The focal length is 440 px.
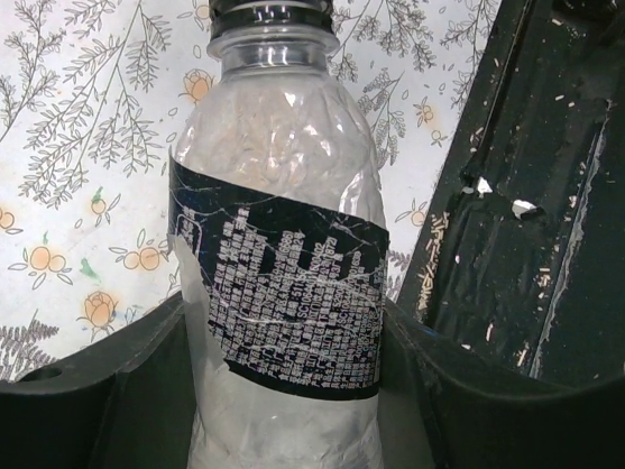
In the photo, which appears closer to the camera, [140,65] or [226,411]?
[226,411]

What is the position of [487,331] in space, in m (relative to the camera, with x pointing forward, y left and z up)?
(0.261, -0.102, -0.057)

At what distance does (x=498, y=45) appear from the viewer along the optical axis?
0.282 metres

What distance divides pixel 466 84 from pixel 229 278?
23.6cm

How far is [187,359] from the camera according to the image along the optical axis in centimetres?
11.3

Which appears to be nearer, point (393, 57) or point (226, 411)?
point (226, 411)

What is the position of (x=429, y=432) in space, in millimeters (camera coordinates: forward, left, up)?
(77, -20, -35)

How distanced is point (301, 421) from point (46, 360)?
201mm

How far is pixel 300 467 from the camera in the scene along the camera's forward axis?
9.5cm

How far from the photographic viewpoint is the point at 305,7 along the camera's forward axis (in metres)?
0.096

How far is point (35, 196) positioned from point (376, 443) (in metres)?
0.230

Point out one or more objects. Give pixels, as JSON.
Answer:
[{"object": "clear bottle", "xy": [276, 294]}]

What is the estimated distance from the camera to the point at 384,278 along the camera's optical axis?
0.106 meters

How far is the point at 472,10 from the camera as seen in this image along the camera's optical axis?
0.280m

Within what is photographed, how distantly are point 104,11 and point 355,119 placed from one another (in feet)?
0.765

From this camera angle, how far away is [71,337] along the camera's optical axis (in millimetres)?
234

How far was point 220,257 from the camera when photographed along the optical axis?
0.090 meters

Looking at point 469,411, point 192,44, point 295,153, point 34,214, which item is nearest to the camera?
point 469,411
